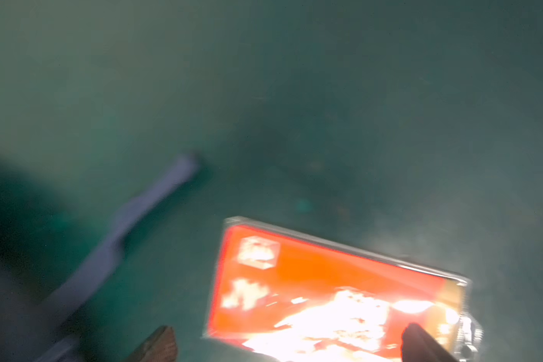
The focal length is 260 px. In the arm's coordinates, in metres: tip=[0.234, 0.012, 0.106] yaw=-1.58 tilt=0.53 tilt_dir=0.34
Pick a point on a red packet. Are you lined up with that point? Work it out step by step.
Red packet: pixel (315, 302)
Spot straight below the gripper: (305, 271)
Gap right in the image ~ 0.007 m
Gap up in the image ~ -0.020 m
Image right, in the arm's axes = (cos(yaw), sin(yaw)) = (cos(-1.58), sin(-1.58)) = (-0.009, -1.000)
Image up, in the arm's axes = (-sin(yaw), cos(yaw)) = (1.000, -0.009)
Move = gap right * image right + gap up * image up = 0.007 * (-0.009, -1.000) + (-0.020) * (1.000, -0.009) = (-0.020, -0.007) m
New position = tip + move = (0.234, 0.012) + (-0.020, -0.007) = (0.214, 0.005) m
Distance to move = sqrt((-0.020)**2 + (-0.007)**2) = 0.021 m
Lined up (within 0.02 m)? 0.021 >= 0.02, so no
